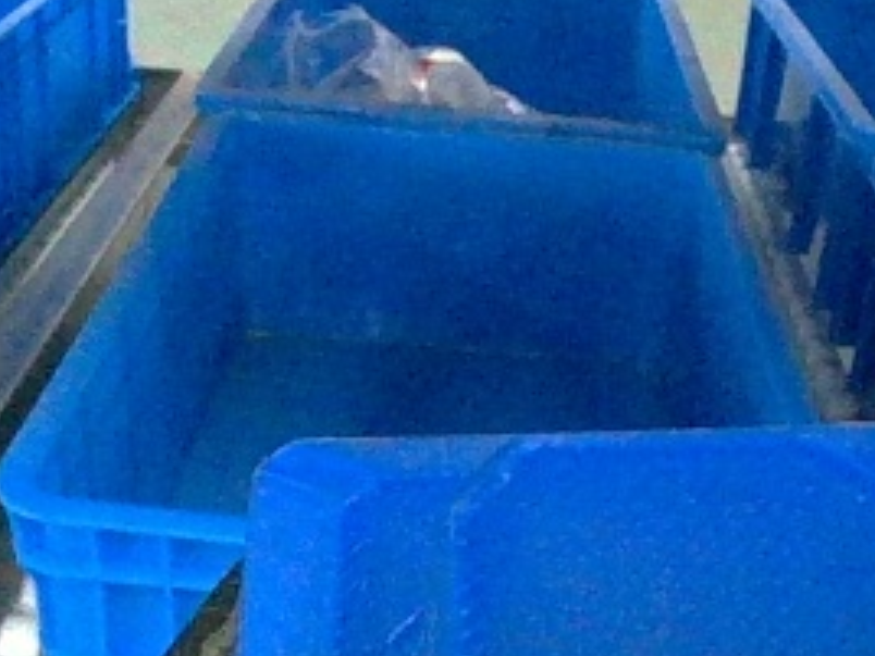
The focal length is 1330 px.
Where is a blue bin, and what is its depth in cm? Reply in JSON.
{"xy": [595, 21], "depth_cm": 123.9}
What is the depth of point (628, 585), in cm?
7.2
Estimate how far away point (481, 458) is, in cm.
7.8
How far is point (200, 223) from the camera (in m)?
0.731
